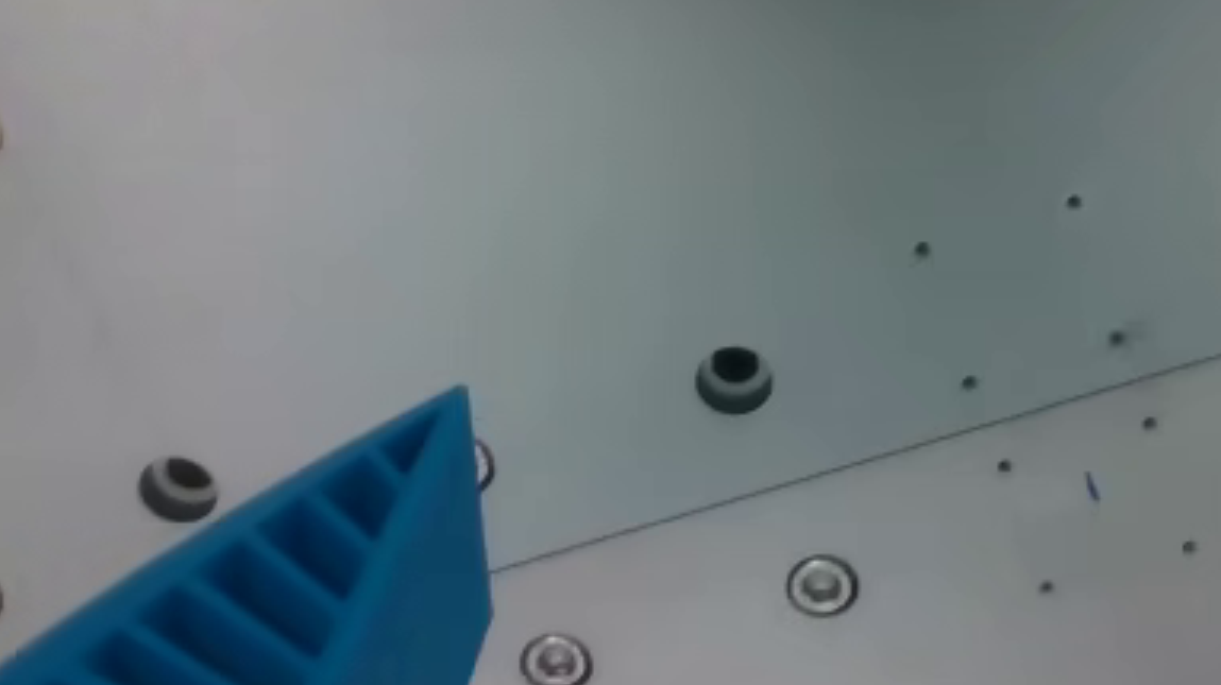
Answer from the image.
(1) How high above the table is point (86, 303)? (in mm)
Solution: 0 millimetres
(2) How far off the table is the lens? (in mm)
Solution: 408 millimetres
